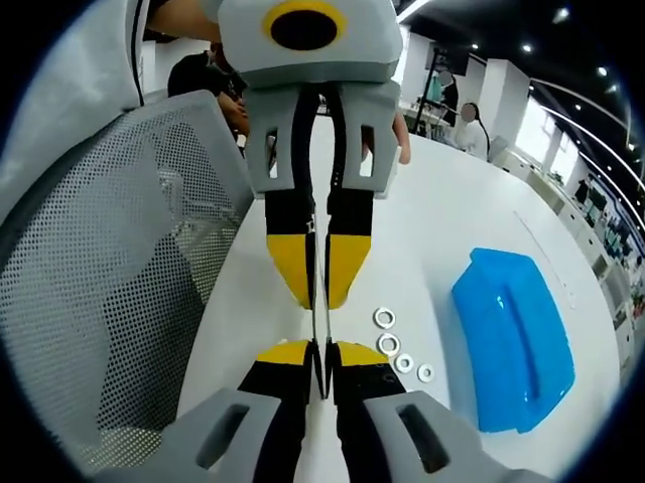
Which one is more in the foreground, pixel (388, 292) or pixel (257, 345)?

It looks like pixel (257, 345) is nearer.

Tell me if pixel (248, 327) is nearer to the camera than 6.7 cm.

No.

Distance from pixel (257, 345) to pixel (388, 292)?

11.9 cm

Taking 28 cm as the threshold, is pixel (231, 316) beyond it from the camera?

No.

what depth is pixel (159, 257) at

It's about 15.5 cm away.

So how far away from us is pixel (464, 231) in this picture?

It's roughly 26.7 cm from the lens.

